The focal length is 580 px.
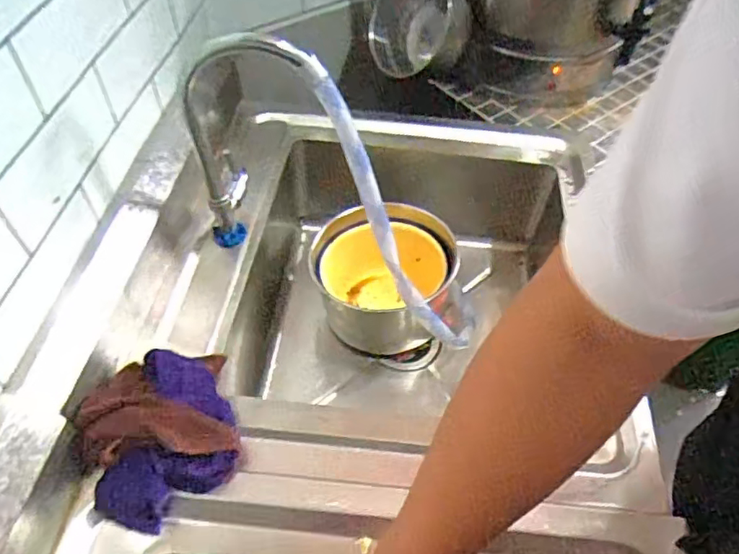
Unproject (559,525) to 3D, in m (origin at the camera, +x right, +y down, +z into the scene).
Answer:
(0.175, 0.228, 0.524)

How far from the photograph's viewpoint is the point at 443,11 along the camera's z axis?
3.440 feet

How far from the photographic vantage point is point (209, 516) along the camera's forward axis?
525mm

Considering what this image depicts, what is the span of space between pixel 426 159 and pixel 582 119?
0.379 meters

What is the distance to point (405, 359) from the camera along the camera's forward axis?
0.873 meters

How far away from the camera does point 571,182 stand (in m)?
0.868

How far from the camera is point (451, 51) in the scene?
3.260 feet

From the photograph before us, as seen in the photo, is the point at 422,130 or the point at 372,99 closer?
the point at 422,130

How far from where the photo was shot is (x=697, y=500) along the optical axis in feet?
1.723

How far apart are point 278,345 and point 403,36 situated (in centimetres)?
58.4

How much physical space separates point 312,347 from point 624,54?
0.816 meters

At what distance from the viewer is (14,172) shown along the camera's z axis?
50.8cm

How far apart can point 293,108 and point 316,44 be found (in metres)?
0.227

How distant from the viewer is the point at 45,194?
538 mm

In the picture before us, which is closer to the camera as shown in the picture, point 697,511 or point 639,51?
point 697,511

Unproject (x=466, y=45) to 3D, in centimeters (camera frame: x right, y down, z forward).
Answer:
(16.8, -40.0, 99.0)

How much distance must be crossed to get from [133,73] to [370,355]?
485 mm

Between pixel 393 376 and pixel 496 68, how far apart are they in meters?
0.580

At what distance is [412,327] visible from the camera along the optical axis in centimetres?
85.8

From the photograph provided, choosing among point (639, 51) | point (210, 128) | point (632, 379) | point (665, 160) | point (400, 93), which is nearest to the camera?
point (665, 160)

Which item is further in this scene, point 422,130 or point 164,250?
point 422,130

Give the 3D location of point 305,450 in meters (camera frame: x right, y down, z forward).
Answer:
(-0.063, 0.171, 0.574)

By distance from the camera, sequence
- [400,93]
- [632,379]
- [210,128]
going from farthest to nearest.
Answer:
[400,93]
[210,128]
[632,379]
